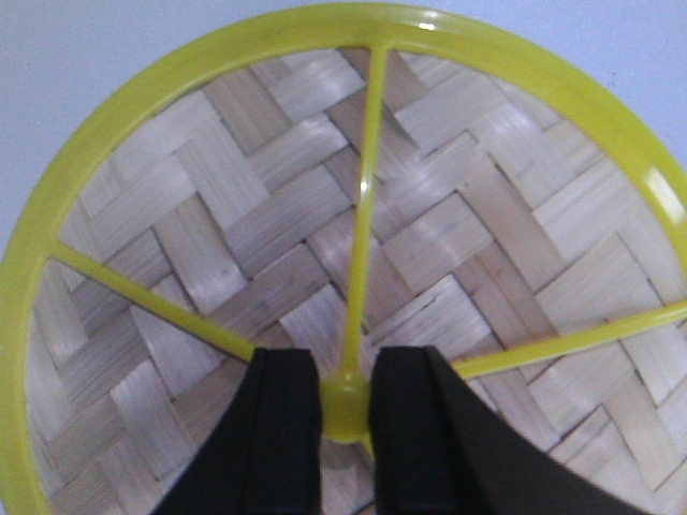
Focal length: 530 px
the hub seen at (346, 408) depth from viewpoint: 4.9 inches
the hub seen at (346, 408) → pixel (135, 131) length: 3.9 inches
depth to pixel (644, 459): 5.4 inches
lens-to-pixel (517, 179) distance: 5.9 inches
